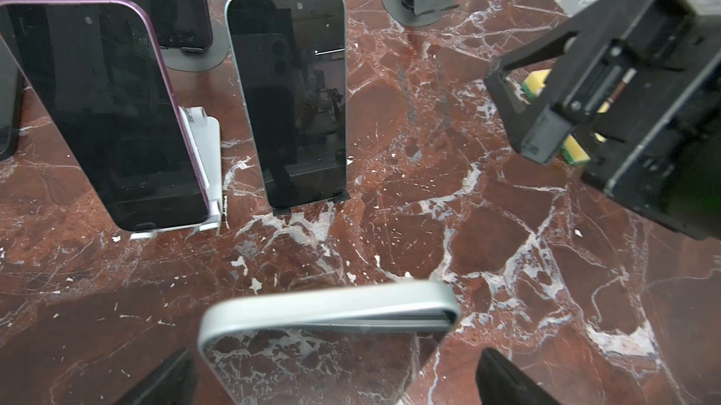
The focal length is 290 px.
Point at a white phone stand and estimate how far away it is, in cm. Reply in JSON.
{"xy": [200, 125], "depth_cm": 28.4}
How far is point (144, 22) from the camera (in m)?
0.15
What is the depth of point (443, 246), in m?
0.27
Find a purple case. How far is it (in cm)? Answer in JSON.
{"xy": [68, 0], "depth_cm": 14.6}
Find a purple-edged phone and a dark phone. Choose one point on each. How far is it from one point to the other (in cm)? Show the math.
Purple-edged phone: at (82, 45), depth ≈ 15.4 cm
Dark phone: at (285, 24), depth ≈ 16.9 cm
Difference in the image plane ≈ 10.9 cm
Depth difference = 16.9 - 15.4 = 1.5 cm
Total distance = √(difference in the image plane² + depth difference²) = √(10.9² + 1.5²) = 11.0 cm
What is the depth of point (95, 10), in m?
0.15
